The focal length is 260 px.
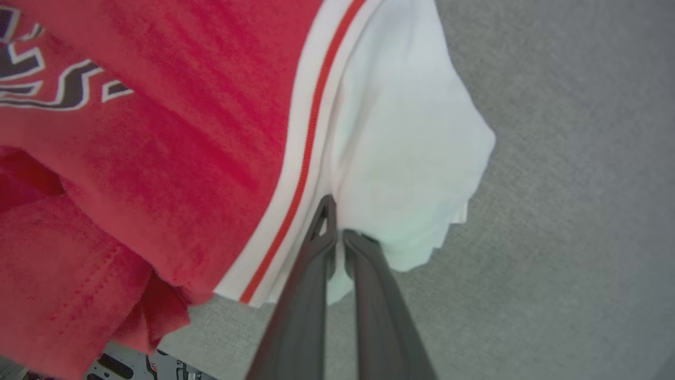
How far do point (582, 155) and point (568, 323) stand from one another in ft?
0.330

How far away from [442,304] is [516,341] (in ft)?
0.182

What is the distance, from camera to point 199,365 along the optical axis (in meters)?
0.145

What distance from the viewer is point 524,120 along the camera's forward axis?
0.125 m

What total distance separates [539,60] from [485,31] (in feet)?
0.105

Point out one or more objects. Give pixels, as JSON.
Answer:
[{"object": "garment", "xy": [184, 132]}]

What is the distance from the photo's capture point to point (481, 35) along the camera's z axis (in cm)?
11.7

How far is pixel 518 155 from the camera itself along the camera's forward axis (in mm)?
128

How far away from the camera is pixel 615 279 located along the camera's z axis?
5.74 inches

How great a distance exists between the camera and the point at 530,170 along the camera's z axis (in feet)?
0.425

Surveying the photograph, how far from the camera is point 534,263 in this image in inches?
5.44

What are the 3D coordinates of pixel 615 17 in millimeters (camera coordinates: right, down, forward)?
(146, -89, 123)

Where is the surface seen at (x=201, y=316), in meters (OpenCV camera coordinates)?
(-0.073, 0.070, 0.137)

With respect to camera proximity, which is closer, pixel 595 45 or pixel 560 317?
pixel 595 45

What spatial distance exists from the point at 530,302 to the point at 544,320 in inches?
0.68

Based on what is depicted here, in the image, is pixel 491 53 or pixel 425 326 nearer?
pixel 491 53

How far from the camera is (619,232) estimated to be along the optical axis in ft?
0.462
